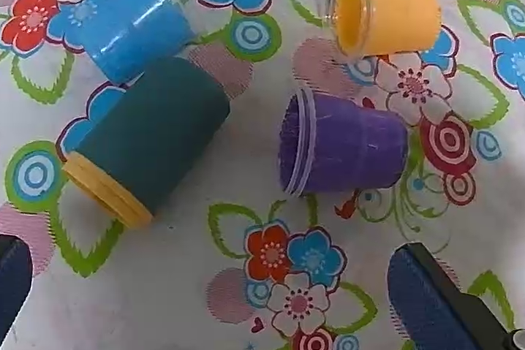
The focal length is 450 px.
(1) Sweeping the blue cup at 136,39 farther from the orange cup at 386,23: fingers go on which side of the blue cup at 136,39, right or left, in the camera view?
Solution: right
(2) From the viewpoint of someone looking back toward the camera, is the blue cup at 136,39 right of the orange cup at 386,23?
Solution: yes
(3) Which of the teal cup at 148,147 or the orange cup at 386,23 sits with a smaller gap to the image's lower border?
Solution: the teal cup
